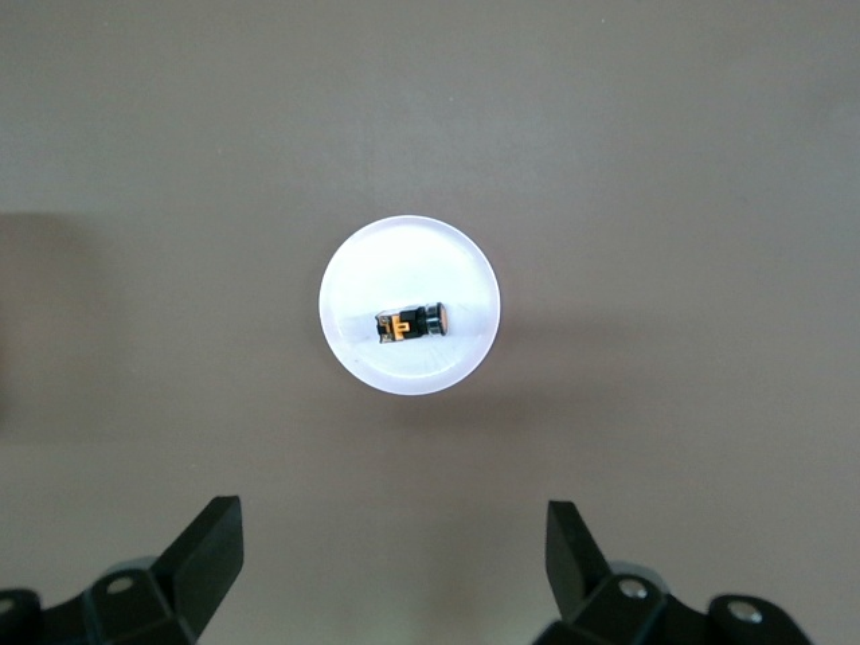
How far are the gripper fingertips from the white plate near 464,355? Around 0.384 m
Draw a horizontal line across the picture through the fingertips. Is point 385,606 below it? Yes
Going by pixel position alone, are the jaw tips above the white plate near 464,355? No
